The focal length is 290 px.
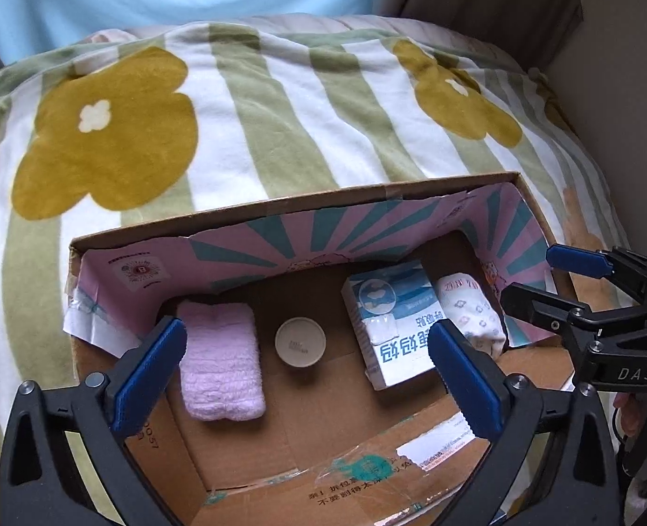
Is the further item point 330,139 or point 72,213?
point 330,139

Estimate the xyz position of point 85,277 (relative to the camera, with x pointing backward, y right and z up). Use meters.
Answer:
(-0.107, -0.118, -0.011)

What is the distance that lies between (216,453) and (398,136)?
0.393 m

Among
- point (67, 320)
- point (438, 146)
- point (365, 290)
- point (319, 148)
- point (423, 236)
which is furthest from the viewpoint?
point (438, 146)

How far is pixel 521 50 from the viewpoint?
0.662m

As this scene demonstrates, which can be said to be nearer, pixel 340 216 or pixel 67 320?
pixel 67 320

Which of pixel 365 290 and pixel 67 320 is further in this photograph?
pixel 365 290

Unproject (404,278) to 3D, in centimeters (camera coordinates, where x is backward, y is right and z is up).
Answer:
(-21.8, 6.3, -1.2)

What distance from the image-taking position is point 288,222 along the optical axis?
151 mm

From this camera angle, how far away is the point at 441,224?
0.223 metres

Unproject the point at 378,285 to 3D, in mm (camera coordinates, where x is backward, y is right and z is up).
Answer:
(-213, 41, -17)

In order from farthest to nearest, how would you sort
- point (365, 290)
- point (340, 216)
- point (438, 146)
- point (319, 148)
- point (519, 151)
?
point (519, 151), point (438, 146), point (319, 148), point (365, 290), point (340, 216)

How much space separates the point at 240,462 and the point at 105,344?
0.130 meters

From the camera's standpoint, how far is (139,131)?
23.3cm

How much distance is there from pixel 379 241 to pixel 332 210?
6.6 cm

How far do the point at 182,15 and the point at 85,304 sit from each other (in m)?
0.767

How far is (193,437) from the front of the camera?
167mm

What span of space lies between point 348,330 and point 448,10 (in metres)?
0.866

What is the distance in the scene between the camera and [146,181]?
22.5cm

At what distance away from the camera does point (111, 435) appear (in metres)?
0.045

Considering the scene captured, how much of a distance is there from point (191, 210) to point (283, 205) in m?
0.134

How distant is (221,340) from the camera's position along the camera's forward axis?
16.8 cm

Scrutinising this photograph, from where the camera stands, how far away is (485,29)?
580mm
